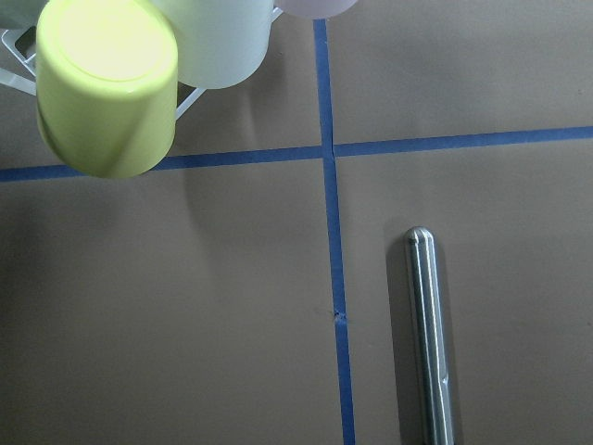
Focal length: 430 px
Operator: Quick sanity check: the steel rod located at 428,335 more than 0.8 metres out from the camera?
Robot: No
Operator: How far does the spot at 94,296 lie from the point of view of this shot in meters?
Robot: 0.338 metres
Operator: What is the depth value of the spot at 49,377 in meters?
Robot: 0.341 metres
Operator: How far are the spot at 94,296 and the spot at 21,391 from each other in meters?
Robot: 0.097 metres
